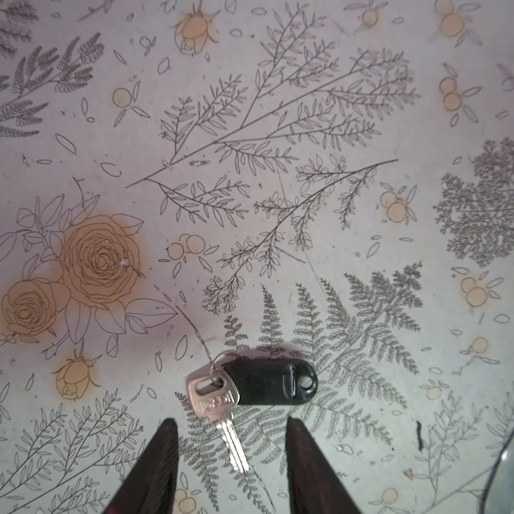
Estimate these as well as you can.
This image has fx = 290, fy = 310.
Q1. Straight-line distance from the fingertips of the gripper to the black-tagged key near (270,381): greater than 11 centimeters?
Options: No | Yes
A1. No

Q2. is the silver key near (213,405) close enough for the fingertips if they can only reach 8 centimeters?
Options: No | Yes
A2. Yes

